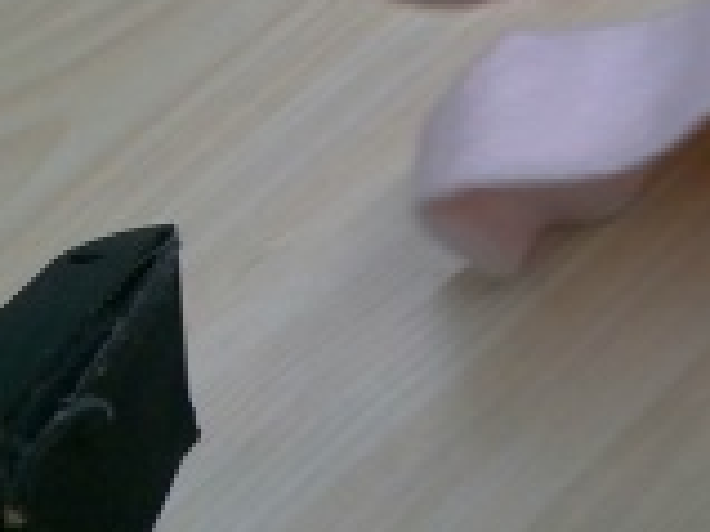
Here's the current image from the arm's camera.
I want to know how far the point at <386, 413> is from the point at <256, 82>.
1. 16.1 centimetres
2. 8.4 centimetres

2

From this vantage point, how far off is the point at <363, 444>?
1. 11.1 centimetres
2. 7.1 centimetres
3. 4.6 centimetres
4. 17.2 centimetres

4

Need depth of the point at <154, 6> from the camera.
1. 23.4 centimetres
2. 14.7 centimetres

1

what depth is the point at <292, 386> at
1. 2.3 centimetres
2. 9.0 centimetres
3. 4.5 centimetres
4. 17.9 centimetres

4

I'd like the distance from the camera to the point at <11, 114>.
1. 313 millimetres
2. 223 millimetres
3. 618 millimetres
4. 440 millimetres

2

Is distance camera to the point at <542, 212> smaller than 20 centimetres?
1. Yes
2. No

1

